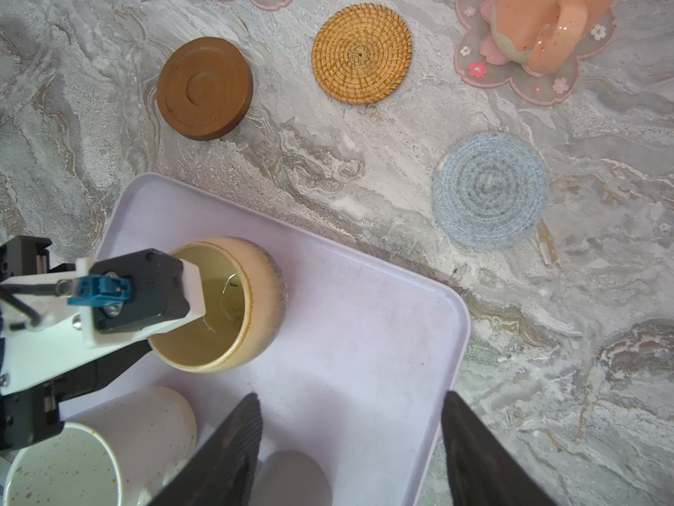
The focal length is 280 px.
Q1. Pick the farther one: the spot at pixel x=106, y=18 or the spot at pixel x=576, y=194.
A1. The spot at pixel x=106, y=18 lies farther out.

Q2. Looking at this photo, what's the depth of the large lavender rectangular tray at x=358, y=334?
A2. About 0.275 m from the camera.

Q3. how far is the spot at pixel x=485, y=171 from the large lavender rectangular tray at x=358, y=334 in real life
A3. It comes to 0.191 m.

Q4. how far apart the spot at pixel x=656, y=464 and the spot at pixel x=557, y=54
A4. Around 0.322 m.

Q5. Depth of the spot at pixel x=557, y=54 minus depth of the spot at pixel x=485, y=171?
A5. Just about -0.066 m.

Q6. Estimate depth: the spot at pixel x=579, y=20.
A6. The spot at pixel x=579, y=20 sits about 0.188 m away.

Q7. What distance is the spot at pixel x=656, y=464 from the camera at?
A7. Roughly 0.230 m.

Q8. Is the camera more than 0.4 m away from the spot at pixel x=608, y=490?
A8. No.

